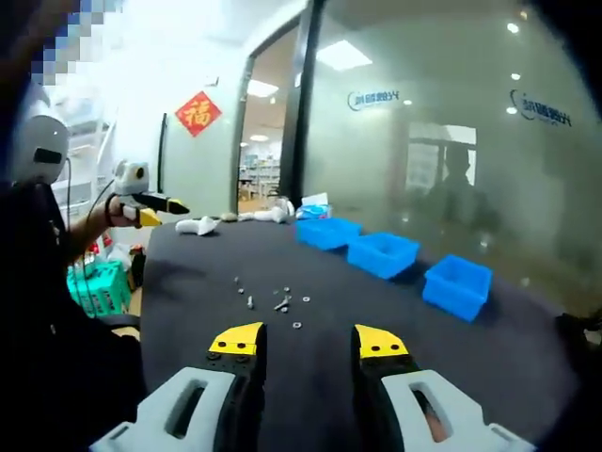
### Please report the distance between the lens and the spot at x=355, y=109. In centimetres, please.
Its depth is about 69.0 centimetres.

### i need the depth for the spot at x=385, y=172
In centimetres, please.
It's 64.7 centimetres away.

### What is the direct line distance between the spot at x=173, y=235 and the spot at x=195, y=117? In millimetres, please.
Somewhere around 1453 millimetres.

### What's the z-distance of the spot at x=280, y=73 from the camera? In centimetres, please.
131.8 centimetres from the camera.

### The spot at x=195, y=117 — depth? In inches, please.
About 52.1 inches.

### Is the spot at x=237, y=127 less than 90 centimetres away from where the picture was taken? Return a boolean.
false

